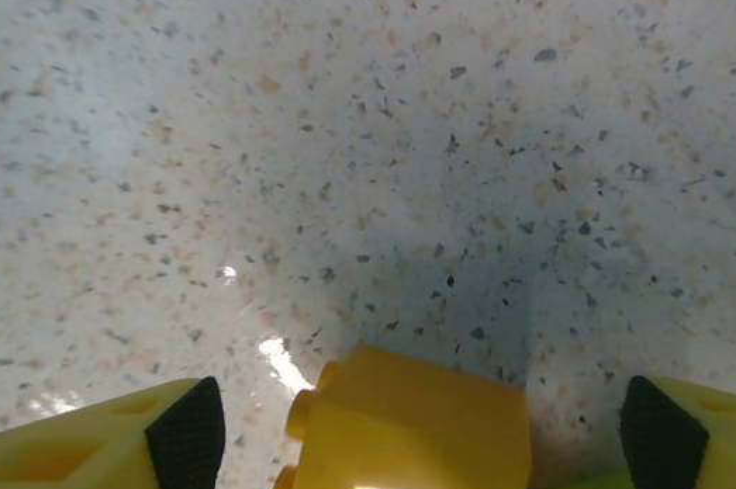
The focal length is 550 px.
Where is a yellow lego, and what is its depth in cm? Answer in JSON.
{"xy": [417, 447], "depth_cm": 9.2}
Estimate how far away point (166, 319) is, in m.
0.133
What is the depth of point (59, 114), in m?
0.135
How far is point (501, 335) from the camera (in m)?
0.120
